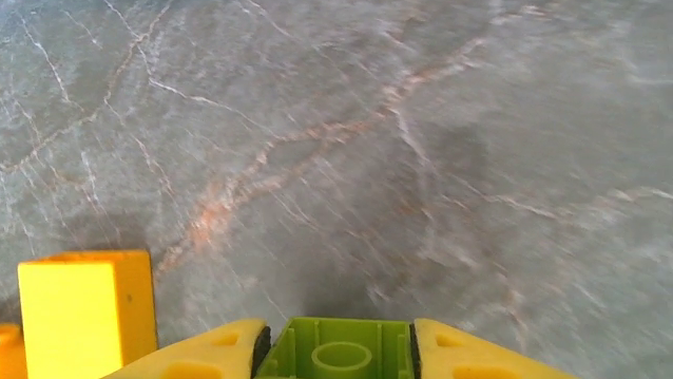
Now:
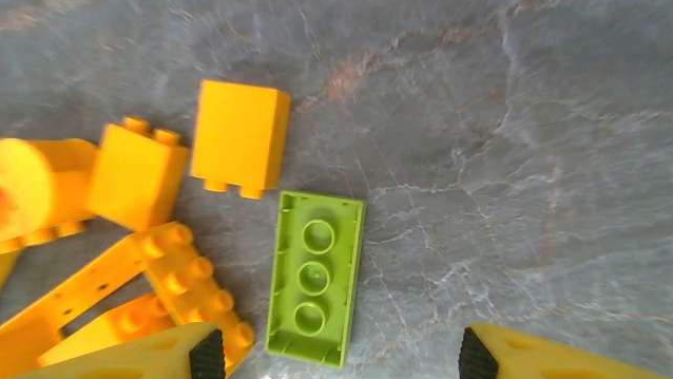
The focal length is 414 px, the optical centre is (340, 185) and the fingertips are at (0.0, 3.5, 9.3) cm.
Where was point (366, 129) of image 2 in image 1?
[252, 279]
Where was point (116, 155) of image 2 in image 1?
out of view
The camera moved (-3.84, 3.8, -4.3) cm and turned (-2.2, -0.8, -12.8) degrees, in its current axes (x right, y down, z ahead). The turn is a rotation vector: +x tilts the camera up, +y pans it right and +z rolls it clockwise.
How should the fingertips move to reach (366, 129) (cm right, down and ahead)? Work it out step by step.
In image 1: (252, 279)
Lens distortion: small
With the camera's turn undone = (252, 279) rotated by (2.2, 0.8, 12.8) degrees = (242, 241)
Shift in x = 242 − 366 = -124 px
Pixels from centre = 242 − 340 = -98 px
Depth = (focal length × move right − pixels from centre × move ahead) ÷ shift = (414 × (-3.84) − (-98) × (-4.3)) ÷ (-124) = (-1589.76 − 421.4) ÷ (-124) = -2011.16 ÷ (-124) = 16.2 cm
Right of the camera = (x − centre x) × depth ÷ focal length = (366 − 340) × 16.2 ÷ 414 = 1.0 cm
Down from the camera = (y − centre y) × depth ÷ focal length = (129 − 185) × 16.2 ÷ 414 = -2.2 cm
From the fingertips = (right, down, depth) − fingertips = (1.0, -2.2, 16.2) − (0.0, 3.5, 9.3) = (1.0, -5.7, 6.9) cm
Between the fingers? no
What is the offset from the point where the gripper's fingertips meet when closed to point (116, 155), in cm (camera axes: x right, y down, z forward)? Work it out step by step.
In image 1: out of view, so can't triangulate
Estimated depth ≈ 17.0 cm
Right of the camera = (x − centre x) × depth ÷ focal length = (116 − 340) × 17.0 ÷ 414 = -9.2 cm
Down from the camera = (y − centre y) × depth ÷ focal length = (155 − 185) × 17.0 ÷ 414 = -1.2 cm
From the fingertips = (right, down, depth) − fingertips = (-9.2, -1.2, 17.0) − (0.0, 3.5, 9.3) = (-9.2, -4.7, 7.7) cm
Between the fingers? no
